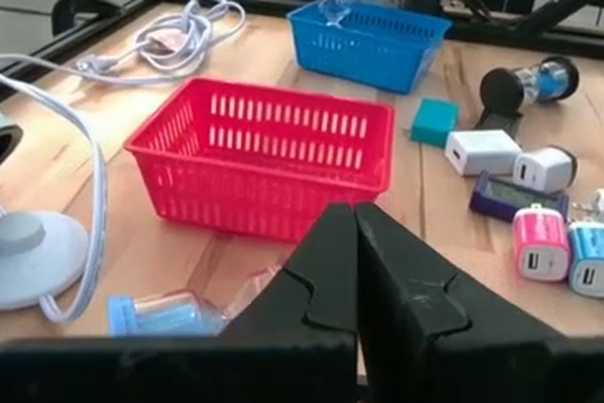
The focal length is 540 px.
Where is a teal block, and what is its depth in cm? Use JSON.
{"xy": [433, 126], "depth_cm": 45.3}
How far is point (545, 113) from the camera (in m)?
0.532
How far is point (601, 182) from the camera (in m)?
0.422
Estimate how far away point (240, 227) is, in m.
0.325
